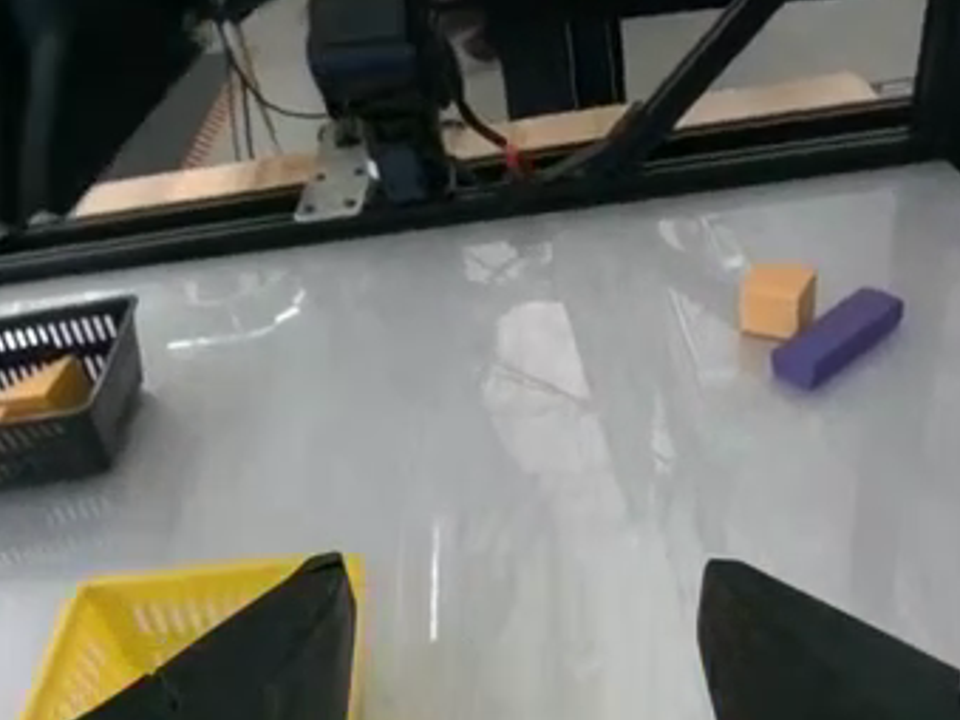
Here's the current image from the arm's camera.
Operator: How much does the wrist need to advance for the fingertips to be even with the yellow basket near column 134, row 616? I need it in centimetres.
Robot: About 22.9 centimetres
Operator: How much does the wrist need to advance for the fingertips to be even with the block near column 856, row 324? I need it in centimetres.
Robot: About 39.2 centimetres
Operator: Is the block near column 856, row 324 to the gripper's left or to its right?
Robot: Right
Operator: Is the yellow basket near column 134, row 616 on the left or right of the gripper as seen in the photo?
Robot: Left
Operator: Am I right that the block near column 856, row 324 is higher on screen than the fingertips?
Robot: Yes
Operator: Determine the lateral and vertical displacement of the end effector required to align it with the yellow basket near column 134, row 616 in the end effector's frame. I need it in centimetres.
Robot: 13.9 centimetres left, 14.1 centimetres down
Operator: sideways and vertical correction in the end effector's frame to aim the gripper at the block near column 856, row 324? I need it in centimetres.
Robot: 21.1 centimetres right, 5.6 centimetres down
